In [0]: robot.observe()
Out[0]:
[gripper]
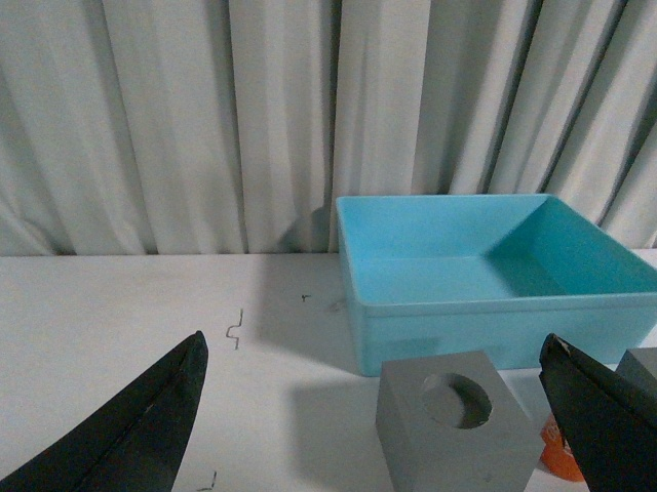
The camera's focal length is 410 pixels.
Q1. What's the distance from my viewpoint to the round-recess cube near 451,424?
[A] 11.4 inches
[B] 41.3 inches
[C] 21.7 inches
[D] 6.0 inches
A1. A

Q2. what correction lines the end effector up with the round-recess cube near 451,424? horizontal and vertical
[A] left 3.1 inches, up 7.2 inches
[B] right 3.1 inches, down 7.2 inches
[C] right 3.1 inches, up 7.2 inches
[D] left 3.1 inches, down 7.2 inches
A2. B

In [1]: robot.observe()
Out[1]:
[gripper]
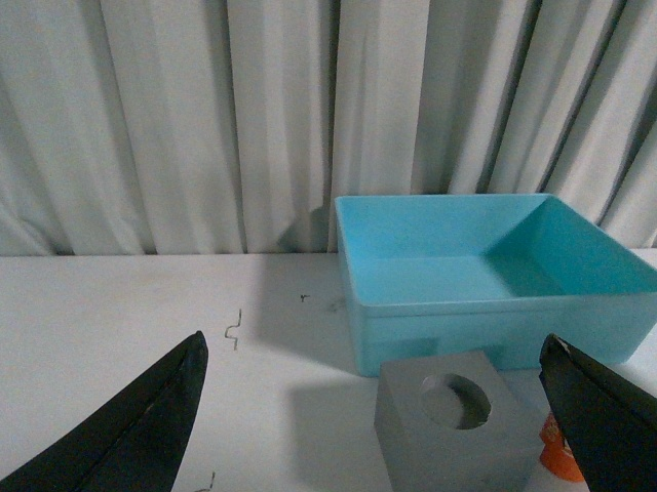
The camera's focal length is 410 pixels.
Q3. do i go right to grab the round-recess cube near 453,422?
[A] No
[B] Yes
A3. B

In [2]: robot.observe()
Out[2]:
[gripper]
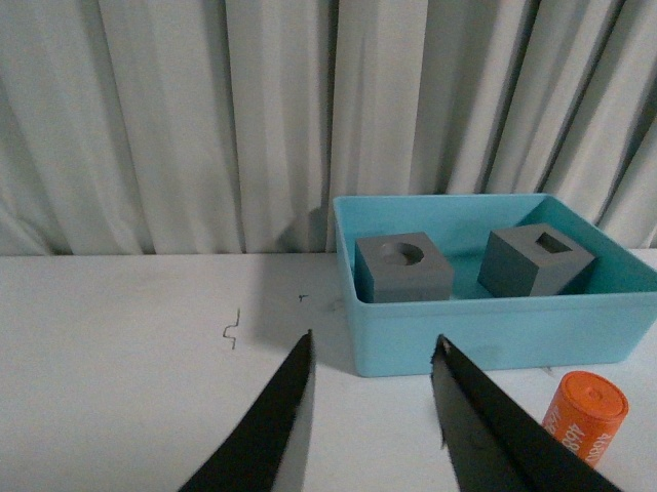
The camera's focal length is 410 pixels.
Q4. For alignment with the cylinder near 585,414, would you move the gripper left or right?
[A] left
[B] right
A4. B

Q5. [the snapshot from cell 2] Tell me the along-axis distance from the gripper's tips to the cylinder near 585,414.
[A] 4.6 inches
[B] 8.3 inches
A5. A

